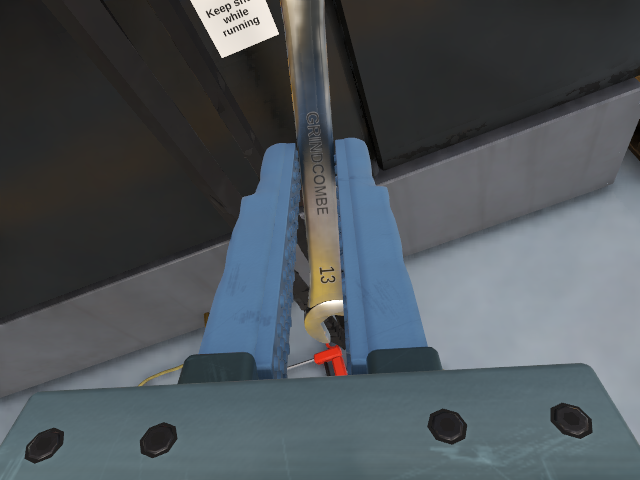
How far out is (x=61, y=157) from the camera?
2.128ft

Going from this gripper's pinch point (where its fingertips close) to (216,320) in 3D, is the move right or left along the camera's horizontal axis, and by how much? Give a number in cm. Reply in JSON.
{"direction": "left", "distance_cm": 2.0}

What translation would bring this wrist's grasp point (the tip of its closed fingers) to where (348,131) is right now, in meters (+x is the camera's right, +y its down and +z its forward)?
(0.047, -0.147, 0.563)

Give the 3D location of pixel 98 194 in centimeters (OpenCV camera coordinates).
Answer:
(-35.5, -7.3, 72.0)

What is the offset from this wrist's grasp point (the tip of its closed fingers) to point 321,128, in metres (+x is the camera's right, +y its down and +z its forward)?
(0.002, -0.010, -0.011)

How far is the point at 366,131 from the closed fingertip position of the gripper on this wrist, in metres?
0.61

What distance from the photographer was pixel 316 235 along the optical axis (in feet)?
0.59

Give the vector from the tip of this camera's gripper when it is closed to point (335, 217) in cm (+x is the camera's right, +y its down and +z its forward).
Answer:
(0.7, 2.0, 1.1)

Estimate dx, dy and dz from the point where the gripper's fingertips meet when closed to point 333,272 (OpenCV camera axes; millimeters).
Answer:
(7, 43, 27)

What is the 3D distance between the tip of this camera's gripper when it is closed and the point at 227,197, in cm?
17.7

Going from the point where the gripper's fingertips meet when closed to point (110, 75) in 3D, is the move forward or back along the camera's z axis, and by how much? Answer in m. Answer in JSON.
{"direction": "forward", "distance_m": 0.073}

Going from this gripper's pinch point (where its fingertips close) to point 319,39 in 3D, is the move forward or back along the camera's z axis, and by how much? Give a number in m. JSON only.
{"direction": "back", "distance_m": 0.028}

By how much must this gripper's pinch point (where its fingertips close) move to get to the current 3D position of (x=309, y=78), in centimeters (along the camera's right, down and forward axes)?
(-0.2, -2.3, -2.1)

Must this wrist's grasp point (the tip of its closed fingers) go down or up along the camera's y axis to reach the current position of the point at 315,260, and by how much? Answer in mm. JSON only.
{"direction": "down", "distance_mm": 37}

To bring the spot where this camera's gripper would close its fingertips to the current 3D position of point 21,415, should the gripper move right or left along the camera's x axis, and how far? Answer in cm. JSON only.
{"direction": "left", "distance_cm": 4.1}

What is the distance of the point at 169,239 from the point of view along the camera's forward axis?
0.85m

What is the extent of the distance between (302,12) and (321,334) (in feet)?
0.46

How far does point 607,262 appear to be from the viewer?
0.94 metres
